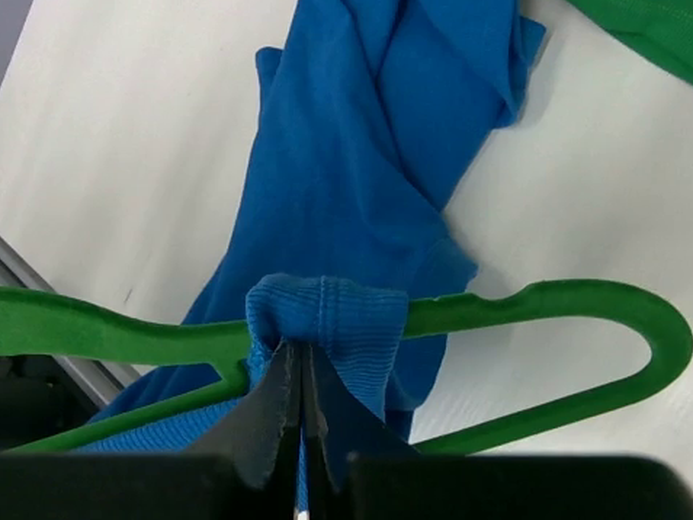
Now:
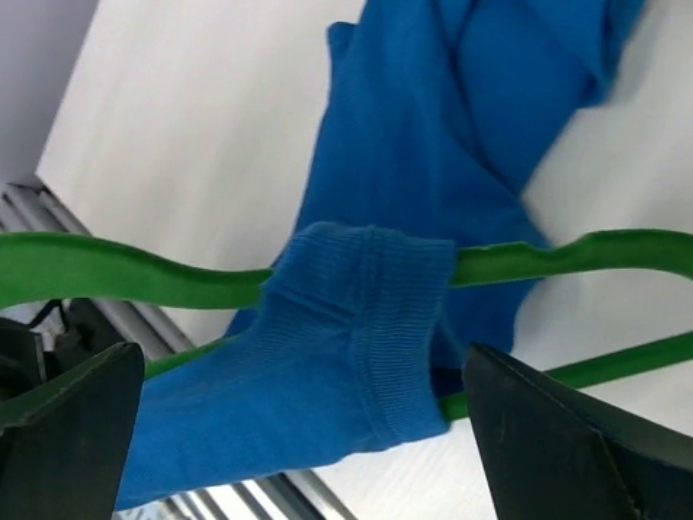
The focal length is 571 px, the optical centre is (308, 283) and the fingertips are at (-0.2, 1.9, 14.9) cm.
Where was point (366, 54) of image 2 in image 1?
[294, 79]
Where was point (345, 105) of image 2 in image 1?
[275, 128]
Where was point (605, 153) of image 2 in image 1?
[518, 171]
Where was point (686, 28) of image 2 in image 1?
[582, 58]
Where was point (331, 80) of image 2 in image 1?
[261, 104]
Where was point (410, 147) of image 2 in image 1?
[339, 168]
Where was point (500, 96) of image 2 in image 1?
[421, 118]
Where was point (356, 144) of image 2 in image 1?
[288, 166]
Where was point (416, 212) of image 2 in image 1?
[348, 230]
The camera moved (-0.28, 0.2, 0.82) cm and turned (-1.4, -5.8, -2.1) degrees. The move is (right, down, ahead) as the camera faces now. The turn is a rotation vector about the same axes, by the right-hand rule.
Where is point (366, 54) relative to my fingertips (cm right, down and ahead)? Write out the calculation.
Match in image 1: (294, 79)
Lens distortion: small
With the camera's turn undone = (294, 79) rotated by (1.4, 5.8, 2.1) degrees = (360, 63)
Shift in y = 63 - 54 = 9 px, too small to triangulate
Estimated depth ≈ 33.4 cm
Right of the camera ≈ 3.5 cm
Down from the camera ≈ -13.5 cm
Offset = (right, down, depth) - fingertips = (3.5, -13.5, 33.4) - (-0.2, 1.9, 14.9) = (3.7, -15.4, 18.5) cm
Is that point where the fingertips would close? no
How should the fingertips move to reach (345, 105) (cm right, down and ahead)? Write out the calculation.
Match in image 1: (275, 128)
Lens distortion: small
With the camera's turn undone = (275, 128) rotated by (1.4, 5.8, 2.1) degrees = (339, 113)
Shift in y = 113 - 105 = 8 px, too small to triangulate
Estimated depth ≈ 34.2 cm
Right of the camera = (x - centre x) * depth / focal length = (345 - 308) * 34.2 / 571 = 2.2 cm
Down from the camera = (y - centre y) * depth / focal length = (105 - 283) * 34.2 / 571 = -10.7 cm
Offset = (right, down, depth) - fingertips = (2.2, -10.7, 34.2) - (-0.2, 1.9, 14.9) = (2.4, -12.6, 19.3) cm
Is that point where the fingertips would close? no
